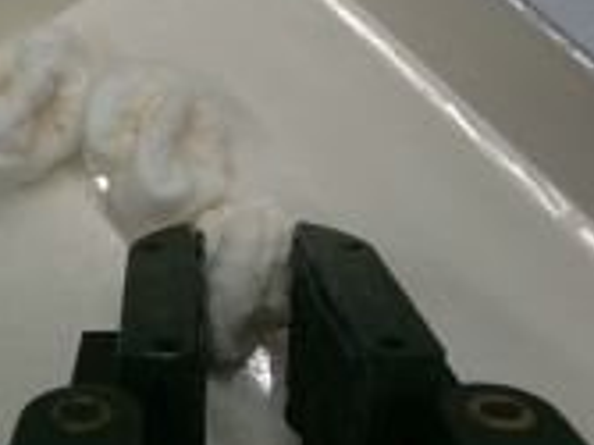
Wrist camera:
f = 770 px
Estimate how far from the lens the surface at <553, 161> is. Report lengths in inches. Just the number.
4.9
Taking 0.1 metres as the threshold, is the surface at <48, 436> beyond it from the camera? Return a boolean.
false
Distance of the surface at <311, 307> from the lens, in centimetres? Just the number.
8.7
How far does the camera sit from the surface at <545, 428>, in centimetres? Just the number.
7.0
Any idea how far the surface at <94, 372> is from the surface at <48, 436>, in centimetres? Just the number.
1.6
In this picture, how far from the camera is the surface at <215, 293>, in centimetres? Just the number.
9.3
